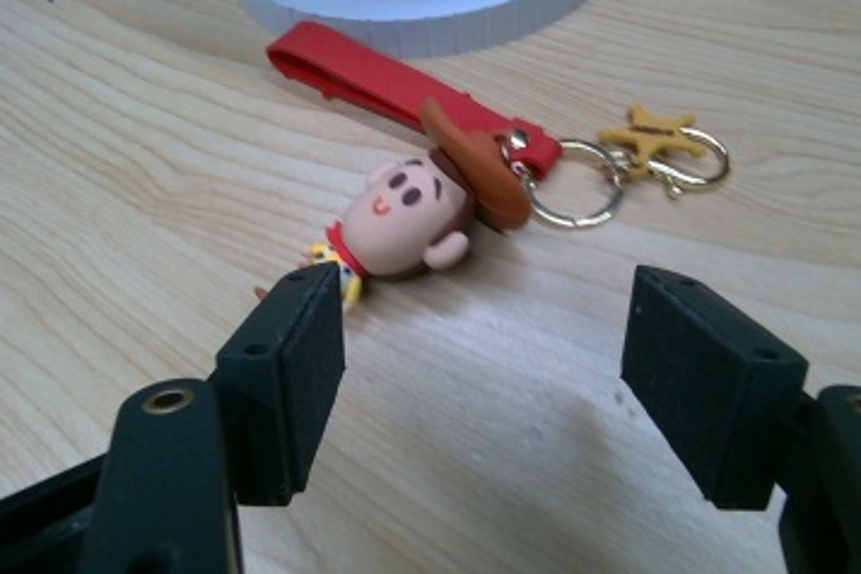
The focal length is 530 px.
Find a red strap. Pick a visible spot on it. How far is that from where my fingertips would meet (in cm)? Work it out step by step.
Where the fingertips would meet: pixel (483, 324), depth ≈ 11.2 cm
Red strap: pixel (379, 75), depth ≈ 16.9 cm
Ahead = object depth - fingertip depth = 16.9 - 11.2 = 5.7 cm
Right of the fingertips ≈ -2.9 cm
Down from the fingertips ≈ -7.6 cm
Distance = sqrt(ahead^2 + right^2 + down^2) = sqrt(5.7^2 + (-2.9)^2 + (-7.6)^2) = 9.9 cm
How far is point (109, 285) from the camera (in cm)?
14.7
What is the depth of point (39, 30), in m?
0.212
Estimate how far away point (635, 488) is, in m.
0.113
